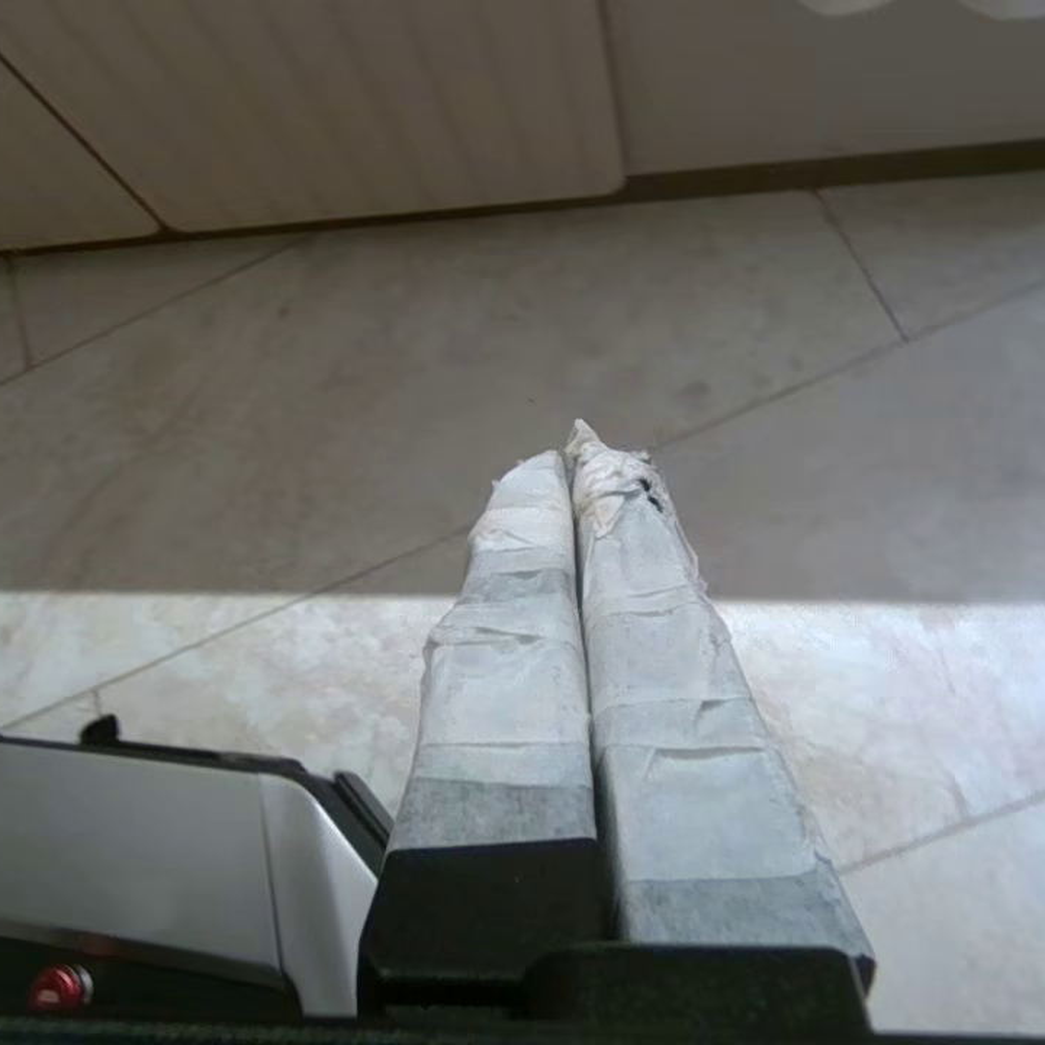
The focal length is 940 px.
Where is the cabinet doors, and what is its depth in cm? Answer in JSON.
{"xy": [214, 103], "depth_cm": 70.1}
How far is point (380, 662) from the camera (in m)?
0.757
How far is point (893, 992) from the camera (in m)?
0.615
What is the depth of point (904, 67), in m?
0.645
